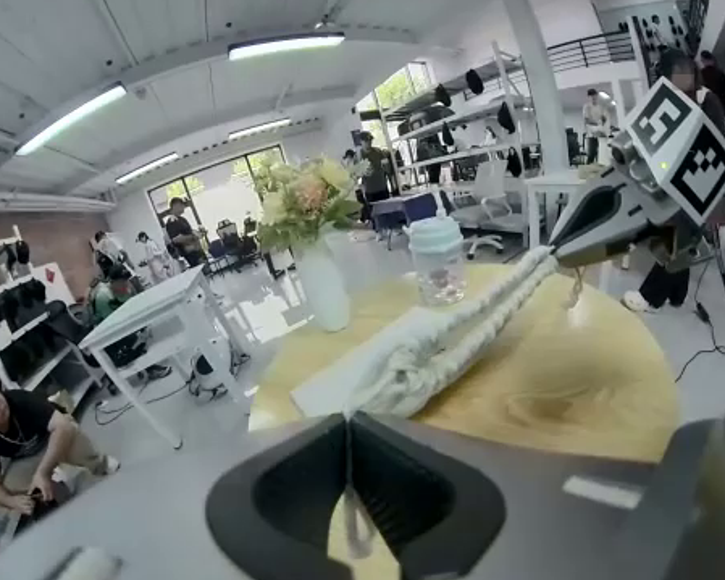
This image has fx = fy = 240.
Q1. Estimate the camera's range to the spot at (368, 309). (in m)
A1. 0.482m

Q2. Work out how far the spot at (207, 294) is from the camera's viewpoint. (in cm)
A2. 152.9cm

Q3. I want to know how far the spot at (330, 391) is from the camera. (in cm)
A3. 28.5cm

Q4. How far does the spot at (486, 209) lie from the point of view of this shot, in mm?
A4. 2116mm

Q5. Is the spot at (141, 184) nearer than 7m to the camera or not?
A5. yes

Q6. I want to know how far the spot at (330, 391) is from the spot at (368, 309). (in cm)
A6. 22.2cm

